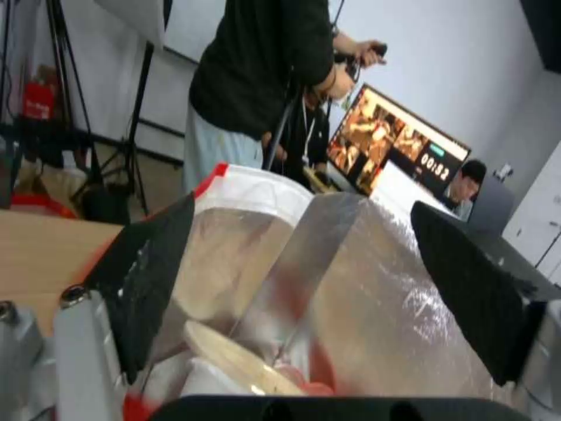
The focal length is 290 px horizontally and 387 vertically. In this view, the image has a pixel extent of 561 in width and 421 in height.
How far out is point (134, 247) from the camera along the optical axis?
8.8cm

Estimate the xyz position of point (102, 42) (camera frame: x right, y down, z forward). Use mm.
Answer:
(-1408, -1009, 2247)

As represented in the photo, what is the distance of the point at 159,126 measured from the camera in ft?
8.117

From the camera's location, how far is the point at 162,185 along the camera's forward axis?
2361mm

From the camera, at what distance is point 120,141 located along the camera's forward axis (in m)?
2.548

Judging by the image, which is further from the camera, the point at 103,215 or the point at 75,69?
the point at 75,69

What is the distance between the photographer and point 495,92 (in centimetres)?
402.1

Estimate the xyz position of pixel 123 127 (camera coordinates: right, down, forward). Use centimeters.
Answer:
(-139.4, -56.9, 253.6)

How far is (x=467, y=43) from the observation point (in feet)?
11.643

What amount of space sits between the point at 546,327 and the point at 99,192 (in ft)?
6.931

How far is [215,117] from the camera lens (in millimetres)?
1011

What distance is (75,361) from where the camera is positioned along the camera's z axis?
6.2 cm

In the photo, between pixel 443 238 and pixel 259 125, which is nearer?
pixel 443 238

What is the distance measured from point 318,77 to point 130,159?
1570mm

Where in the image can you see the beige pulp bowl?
[243, 359]

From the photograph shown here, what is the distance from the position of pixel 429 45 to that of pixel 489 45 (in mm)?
1058

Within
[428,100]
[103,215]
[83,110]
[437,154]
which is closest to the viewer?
[437,154]
